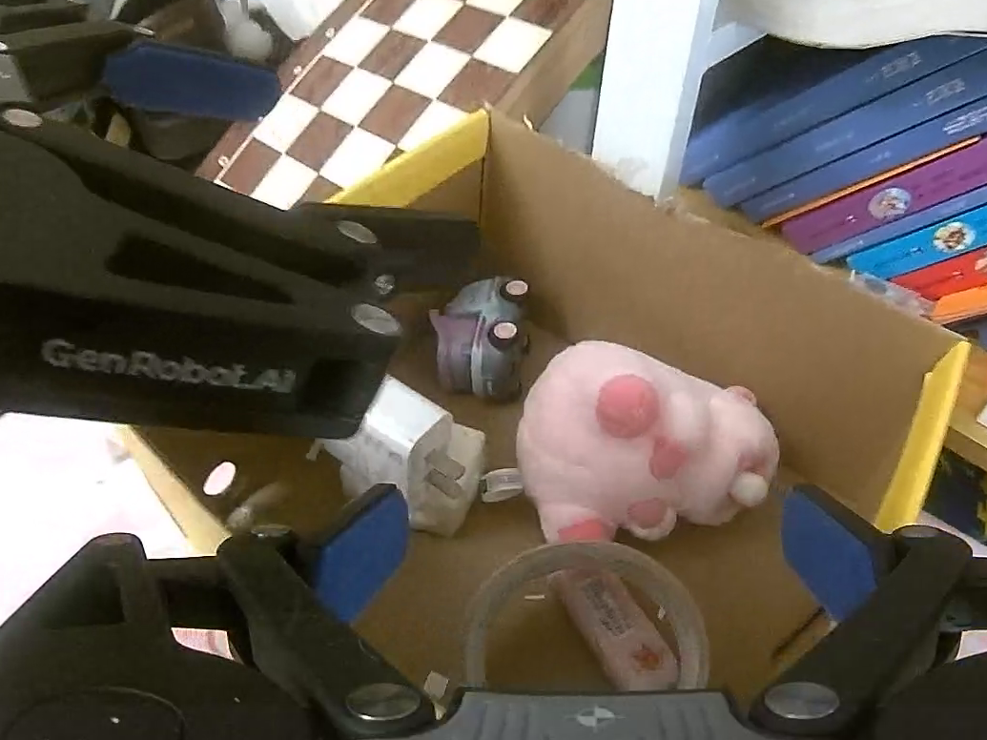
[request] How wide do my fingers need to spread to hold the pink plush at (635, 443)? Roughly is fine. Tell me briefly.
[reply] Measured across, the pink plush at (635, 443) comes to 7 cm.
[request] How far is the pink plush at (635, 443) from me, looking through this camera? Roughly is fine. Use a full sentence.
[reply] The distance between the lens and the pink plush at (635, 443) is 26 cm.
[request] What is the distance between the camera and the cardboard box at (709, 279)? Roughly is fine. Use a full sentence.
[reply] Measured from the camera, the cardboard box at (709, 279) is 30 cm away.
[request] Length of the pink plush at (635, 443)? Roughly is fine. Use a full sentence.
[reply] The physical length of the pink plush at (635, 443) comes to roughly 11 cm.
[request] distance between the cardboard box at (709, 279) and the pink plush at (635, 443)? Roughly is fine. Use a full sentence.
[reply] A straight line from the cardboard box at (709, 279) to the pink plush at (635, 443) would be 8 cm long.
